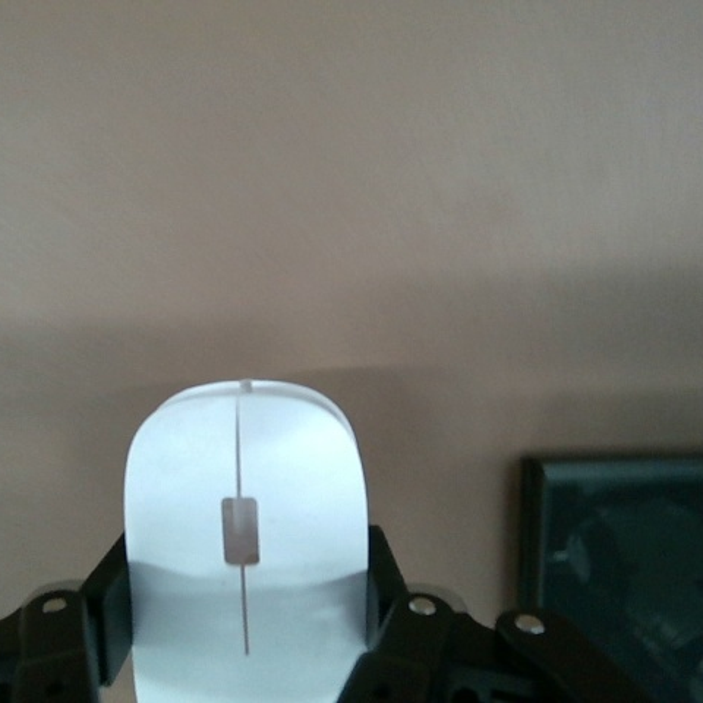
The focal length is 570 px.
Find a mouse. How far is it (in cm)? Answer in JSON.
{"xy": [248, 491], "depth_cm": 12.2}
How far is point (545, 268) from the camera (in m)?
0.178
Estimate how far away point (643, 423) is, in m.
0.184
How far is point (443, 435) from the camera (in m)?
0.185
